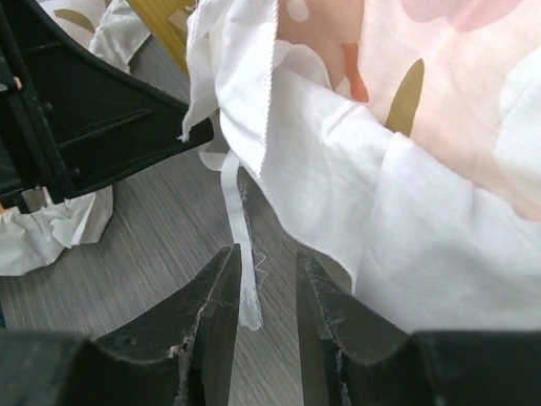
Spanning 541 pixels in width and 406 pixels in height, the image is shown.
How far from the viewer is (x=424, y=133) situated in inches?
6.64

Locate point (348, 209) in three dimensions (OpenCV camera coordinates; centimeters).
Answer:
(3.0, 0.2, 17.3)

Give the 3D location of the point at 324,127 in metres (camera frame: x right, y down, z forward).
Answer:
(0.021, -0.029, 0.174)

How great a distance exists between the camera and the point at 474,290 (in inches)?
5.18

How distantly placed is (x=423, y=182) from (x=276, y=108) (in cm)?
6.9

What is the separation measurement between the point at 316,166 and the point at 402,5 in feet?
0.227

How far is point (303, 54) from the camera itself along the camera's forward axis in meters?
0.196

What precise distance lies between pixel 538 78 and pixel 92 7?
39.3 centimetres

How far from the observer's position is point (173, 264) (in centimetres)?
30.3

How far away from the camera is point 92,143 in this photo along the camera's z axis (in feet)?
0.674

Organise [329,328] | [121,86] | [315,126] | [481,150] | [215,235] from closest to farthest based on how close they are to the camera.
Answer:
1. [329,328]
2. [481,150]
3. [315,126]
4. [121,86]
5. [215,235]

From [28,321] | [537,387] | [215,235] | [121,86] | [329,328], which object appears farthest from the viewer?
[28,321]

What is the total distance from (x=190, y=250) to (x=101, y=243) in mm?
81

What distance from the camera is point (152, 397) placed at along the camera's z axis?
0.165 ft

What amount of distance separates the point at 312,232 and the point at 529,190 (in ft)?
0.269

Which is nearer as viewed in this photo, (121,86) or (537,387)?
(537,387)

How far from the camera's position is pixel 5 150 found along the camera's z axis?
0.554ft

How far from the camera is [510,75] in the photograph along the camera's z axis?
147 millimetres

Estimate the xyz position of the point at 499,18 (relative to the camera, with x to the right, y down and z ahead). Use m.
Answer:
(0.077, -0.062, 0.151)

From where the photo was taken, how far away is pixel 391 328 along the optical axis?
0.083m

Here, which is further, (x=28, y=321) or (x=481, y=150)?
(x=28, y=321)

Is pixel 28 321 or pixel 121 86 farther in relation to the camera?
pixel 28 321

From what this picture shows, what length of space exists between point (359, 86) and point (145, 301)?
0.647 feet
